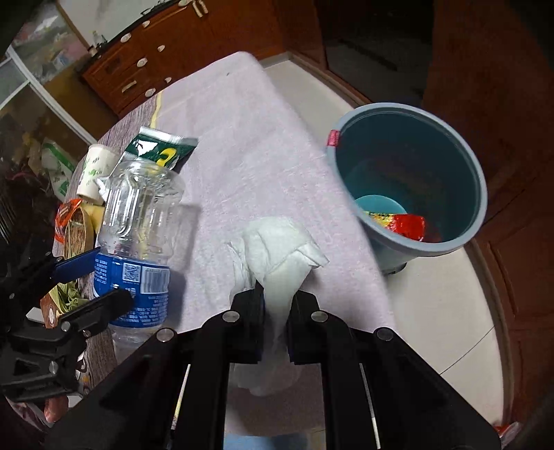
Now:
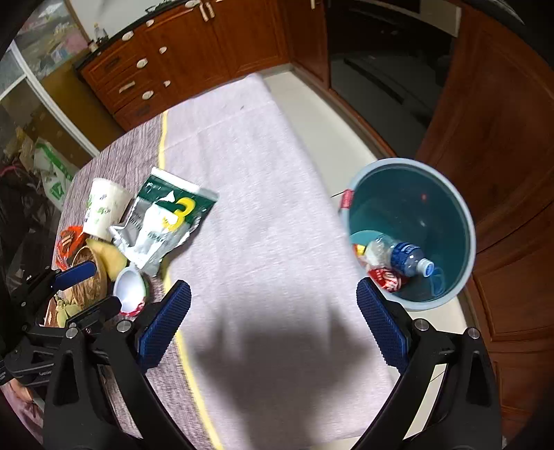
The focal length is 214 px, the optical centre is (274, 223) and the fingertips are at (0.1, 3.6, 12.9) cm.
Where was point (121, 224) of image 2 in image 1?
[107, 176]
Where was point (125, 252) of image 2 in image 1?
[108, 201]
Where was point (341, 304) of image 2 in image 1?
[322, 225]
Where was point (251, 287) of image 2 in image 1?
[222, 216]
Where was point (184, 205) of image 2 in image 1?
[166, 154]
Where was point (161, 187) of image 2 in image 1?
[147, 142]
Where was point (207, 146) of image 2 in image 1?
[193, 108]
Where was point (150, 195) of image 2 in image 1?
[136, 150]
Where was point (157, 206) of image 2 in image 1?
[142, 158]
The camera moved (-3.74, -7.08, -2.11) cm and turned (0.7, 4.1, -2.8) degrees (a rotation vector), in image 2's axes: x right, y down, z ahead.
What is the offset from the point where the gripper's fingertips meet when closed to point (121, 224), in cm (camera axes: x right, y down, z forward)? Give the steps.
In image 1: (107, 176)
Lens distortion: too large to triangulate
Depth by eye ≈ 21.5 cm
Right of the camera ≈ -19.0 cm
Down from the camera ≈ 0.1 cm
Offset = (right, down, depth) − fingertips = (-19.0, 0.1, 21.5) − (0.1, 3.6, 12.9) = (-19.1, -3.5, 8.6) cm
Would closing now pinch that exact spot? no
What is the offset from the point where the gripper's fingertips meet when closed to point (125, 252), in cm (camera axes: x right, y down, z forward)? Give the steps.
In image 1: (108, 201)
Lens distortion: too large to triangulate
Depth by eye ≈ 21.0 cm
Right of the camera ≈ -17.9 cm
Down from the camera ≈ 3.5 cm
Offset = (right, down, depth) − fingertips = (-17.9, 3.5, 21.0) − (0.1, 3.6, 12.9) = (-18.0, -0.1, 8.1) cm
Would closing now pinch that exact spot? no
